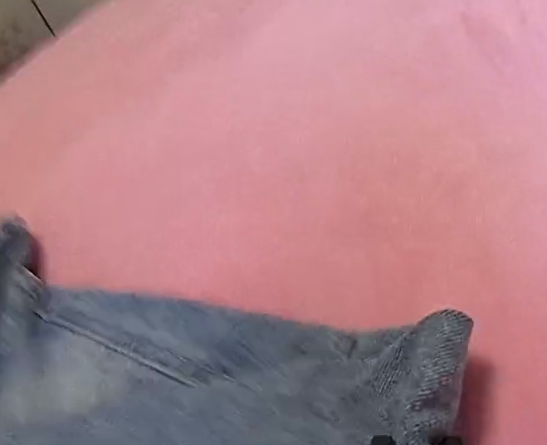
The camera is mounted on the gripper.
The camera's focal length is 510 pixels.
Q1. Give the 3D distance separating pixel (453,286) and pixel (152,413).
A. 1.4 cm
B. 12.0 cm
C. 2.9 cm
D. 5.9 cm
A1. B

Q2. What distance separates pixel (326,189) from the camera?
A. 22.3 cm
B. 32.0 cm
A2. A

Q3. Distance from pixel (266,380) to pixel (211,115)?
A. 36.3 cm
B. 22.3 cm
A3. B

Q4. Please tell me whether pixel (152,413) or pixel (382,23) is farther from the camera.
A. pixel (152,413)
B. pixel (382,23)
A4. B

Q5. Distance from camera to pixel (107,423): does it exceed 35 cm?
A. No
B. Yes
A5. A

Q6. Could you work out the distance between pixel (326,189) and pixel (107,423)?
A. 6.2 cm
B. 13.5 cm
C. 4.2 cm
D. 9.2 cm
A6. B

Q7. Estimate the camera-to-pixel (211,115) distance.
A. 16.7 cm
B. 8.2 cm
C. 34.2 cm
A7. C

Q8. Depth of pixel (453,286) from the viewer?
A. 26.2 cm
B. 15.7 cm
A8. B

